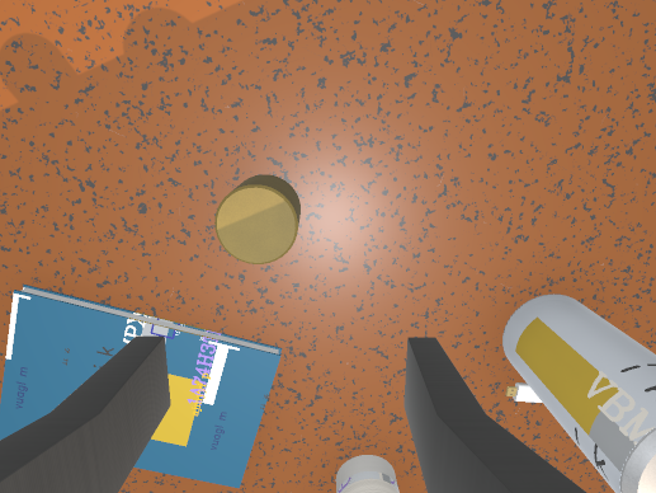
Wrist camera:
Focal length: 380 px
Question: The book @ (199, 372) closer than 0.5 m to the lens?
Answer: yes

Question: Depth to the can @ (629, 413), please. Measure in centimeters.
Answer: 18.0 cm or so.

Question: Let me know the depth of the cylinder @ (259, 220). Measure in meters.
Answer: Close to 0.210 m.

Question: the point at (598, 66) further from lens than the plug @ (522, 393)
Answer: no

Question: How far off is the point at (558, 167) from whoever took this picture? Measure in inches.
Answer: Looks like 9.8 in.

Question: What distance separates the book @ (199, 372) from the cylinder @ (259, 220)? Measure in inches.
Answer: 5.3 in or so.

